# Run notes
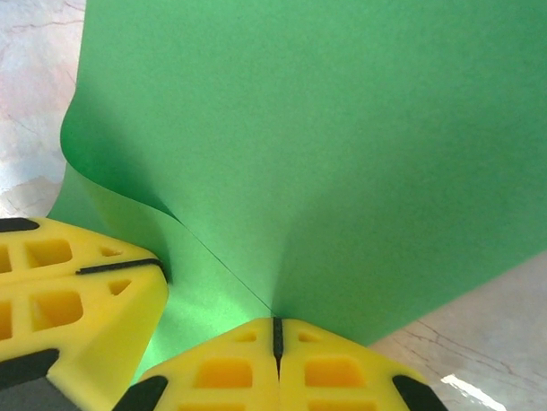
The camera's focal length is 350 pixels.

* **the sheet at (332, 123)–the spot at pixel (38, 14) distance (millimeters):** 82
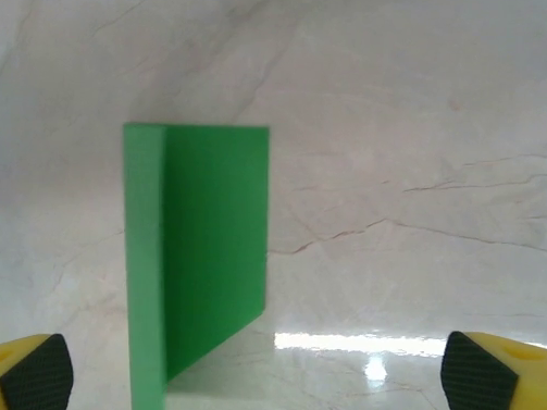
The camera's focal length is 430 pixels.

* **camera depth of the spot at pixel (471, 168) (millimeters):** 187
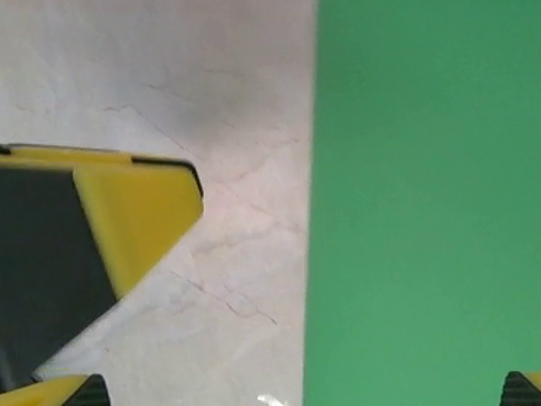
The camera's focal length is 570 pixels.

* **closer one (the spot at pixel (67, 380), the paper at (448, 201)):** spot at pixel (67, 380)
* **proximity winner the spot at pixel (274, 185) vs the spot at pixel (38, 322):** spot at pixel (38, 322)
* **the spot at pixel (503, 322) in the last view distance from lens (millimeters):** 185
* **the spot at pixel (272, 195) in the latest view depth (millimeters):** 247
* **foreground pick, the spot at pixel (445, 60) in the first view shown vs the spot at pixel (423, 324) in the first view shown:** spot at pixel (445, 60) in the first view shown
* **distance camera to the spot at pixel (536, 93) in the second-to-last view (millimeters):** 172
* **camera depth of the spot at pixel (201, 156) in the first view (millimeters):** 81
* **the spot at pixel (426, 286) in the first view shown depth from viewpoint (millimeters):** 66
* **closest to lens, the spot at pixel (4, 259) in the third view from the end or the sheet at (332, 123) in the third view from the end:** sheet at (332, 123) in the third view from the end
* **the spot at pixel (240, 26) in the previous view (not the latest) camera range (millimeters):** 216
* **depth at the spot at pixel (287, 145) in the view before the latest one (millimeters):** 218
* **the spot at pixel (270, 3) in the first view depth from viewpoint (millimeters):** 58
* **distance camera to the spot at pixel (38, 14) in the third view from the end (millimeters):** 89
